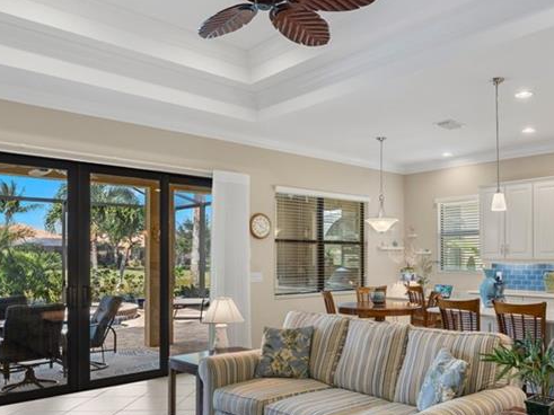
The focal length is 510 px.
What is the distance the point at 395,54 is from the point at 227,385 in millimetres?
2865

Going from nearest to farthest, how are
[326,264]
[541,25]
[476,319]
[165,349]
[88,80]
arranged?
1. [541,25]
2. [476,319]
3. [88,80]
4. [165,349]
5. [326,264]

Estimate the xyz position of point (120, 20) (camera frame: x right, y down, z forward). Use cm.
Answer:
(-121, -149, 457)

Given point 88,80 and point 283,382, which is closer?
point 283,382

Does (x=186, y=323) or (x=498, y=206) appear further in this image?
(x=186, y=323)

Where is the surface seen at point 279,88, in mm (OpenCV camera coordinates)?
(71, -1181, 5324)

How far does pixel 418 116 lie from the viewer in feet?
17.5

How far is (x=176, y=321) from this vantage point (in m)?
5.99

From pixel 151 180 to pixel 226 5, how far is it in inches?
94.1

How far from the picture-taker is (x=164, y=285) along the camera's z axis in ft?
19.5

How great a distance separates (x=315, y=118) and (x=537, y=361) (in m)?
3.95

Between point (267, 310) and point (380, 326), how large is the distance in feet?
10.3

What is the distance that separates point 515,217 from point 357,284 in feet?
8.37

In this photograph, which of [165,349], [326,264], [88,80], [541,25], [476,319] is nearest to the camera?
[541,25]

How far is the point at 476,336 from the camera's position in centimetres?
283

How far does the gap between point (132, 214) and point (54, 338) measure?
1440mm

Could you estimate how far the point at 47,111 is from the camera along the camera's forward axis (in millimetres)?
5180

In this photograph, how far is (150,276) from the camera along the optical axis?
587 centimetres

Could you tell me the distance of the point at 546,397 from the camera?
81.5 inches

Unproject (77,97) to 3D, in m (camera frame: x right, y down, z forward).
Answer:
(-1.77, -0.98, 5.19)

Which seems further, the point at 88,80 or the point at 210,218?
the point at 210,218

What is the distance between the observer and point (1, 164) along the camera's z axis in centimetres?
514

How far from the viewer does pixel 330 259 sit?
7.38 meters
